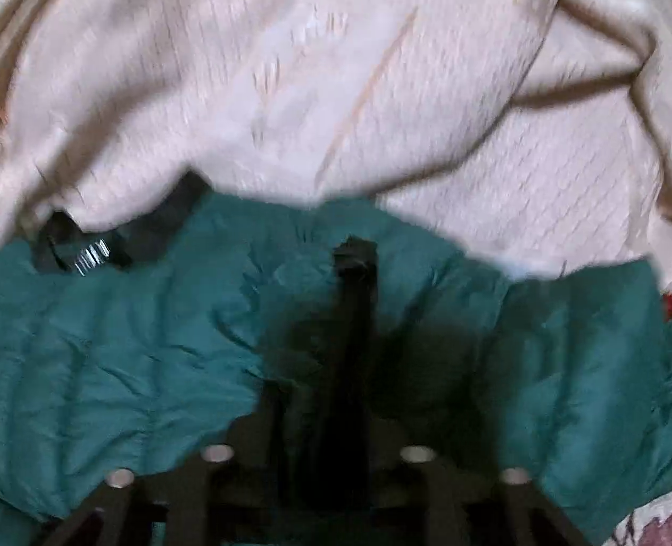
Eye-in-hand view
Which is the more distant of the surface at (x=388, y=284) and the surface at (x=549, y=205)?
The surface at (x=549, y=205)
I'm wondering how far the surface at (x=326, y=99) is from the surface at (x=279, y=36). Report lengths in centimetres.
Around 8.1 centimeters
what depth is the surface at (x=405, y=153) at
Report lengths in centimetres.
Around 20.9 centimeters
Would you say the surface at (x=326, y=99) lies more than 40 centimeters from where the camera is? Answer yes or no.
No
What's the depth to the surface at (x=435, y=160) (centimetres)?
Around 21.4 centimeters
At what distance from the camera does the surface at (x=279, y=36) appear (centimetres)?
Around 21.4 centimeters
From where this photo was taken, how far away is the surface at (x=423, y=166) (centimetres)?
Around 21.7 centimeters
